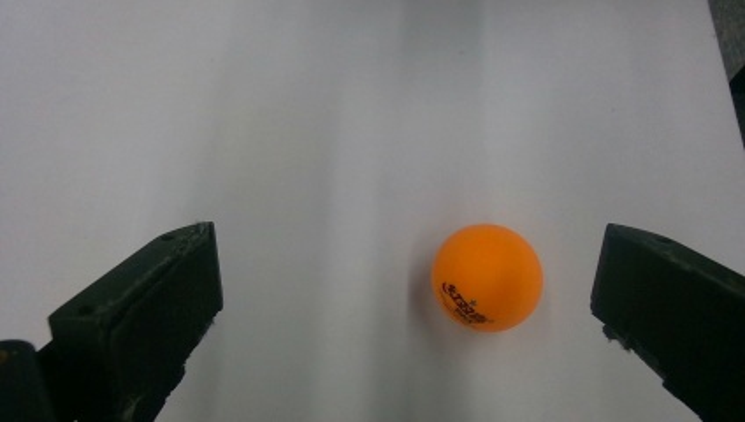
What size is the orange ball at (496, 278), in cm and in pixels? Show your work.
Physical span: about 3.9 cm
Edges: (431, 278), (542, 278)
Apparent span = 542 - 431 = 111 px
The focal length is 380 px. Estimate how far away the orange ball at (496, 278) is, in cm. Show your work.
Depth = focal length * physical span / apparent span = 380 * 3.9 / 111 = 13.4 cm
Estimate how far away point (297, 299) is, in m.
0.173
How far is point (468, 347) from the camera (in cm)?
16.0
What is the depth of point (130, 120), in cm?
20.7
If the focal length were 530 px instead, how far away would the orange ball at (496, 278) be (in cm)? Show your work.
Depth = focal length * physical span / apparent span = 530 * 3.9 / 111 = 18.6 cm
